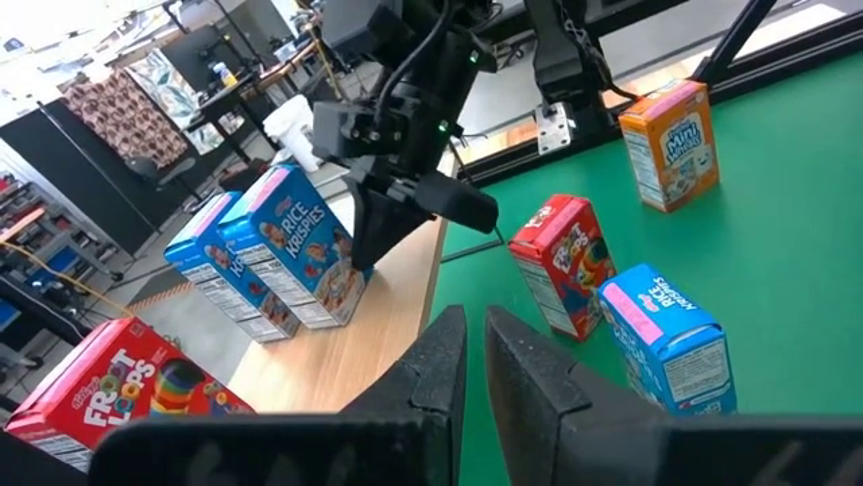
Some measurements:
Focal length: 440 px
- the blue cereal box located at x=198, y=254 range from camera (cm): 33.9
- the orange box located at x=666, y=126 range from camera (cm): 43.7
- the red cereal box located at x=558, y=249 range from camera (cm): 37.1
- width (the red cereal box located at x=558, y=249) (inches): 3.2
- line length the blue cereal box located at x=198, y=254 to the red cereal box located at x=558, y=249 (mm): 291
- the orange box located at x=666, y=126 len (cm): 12.7
